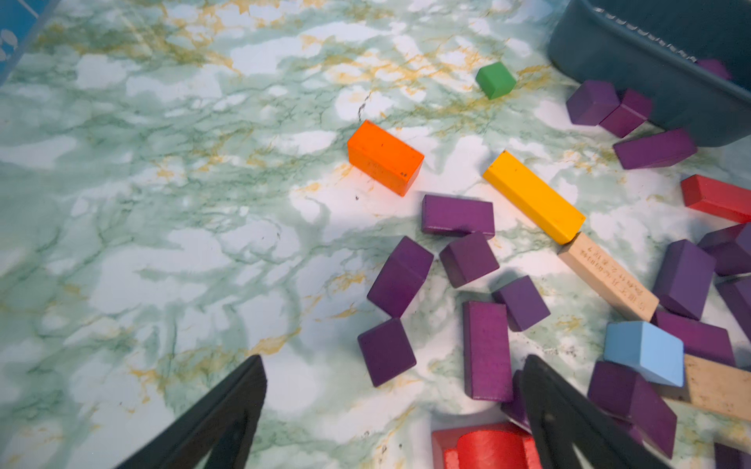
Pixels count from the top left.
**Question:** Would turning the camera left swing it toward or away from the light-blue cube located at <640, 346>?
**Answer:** Away from.

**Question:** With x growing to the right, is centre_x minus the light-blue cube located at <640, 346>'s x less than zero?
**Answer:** Yes.

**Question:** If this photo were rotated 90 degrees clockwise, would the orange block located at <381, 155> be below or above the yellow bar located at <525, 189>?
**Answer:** Above.

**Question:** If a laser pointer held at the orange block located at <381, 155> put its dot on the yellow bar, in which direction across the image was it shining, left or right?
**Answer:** Right.

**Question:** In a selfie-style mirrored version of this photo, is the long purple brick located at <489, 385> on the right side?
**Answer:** No.

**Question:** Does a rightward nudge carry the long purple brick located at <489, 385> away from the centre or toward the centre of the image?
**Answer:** Away from the centre.

